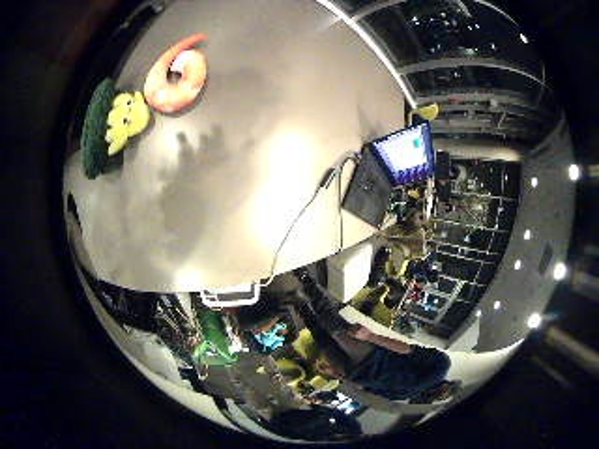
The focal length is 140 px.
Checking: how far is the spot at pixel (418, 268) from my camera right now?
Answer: Approx. 149 inches.
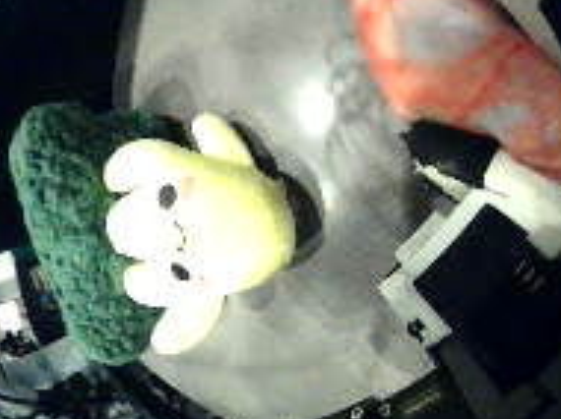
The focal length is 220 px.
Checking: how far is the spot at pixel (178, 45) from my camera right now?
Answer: Approx. 5 inches.
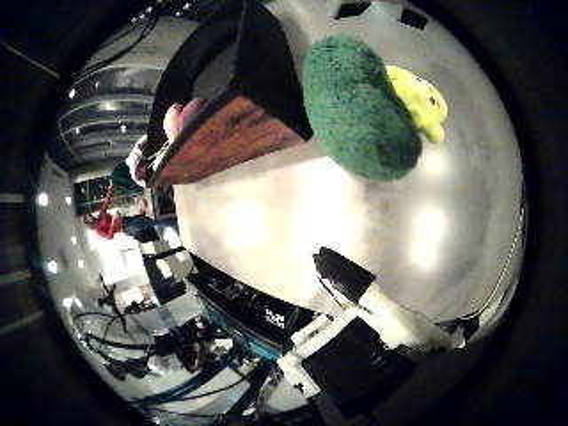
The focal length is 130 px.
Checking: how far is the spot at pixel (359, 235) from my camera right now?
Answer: Approx. 6 inches.
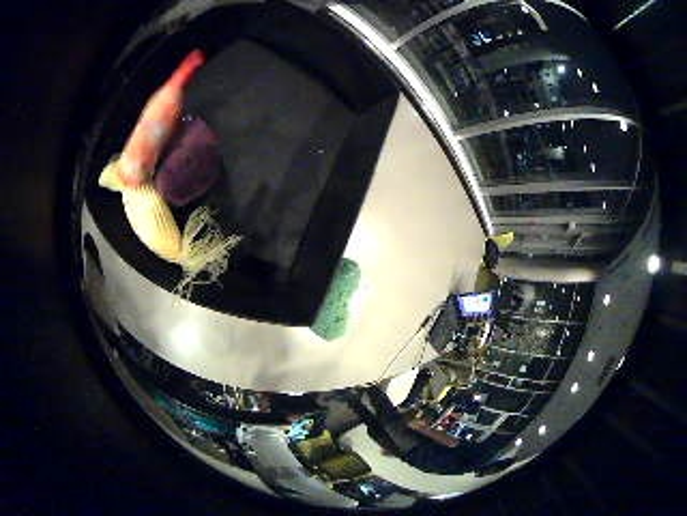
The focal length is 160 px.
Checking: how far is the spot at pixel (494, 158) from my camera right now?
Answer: Approx. 79 inches.
